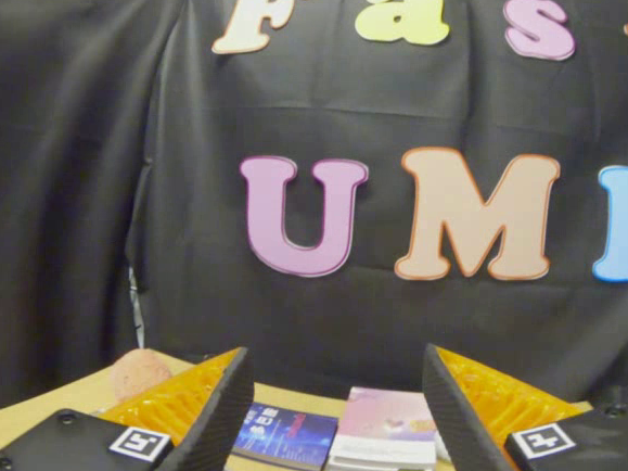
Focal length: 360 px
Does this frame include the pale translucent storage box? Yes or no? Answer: No
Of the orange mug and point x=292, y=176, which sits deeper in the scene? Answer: I can't answer that: there isn't an orange mug in the photo.
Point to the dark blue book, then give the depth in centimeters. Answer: x=286, y=436, 53.0 cm
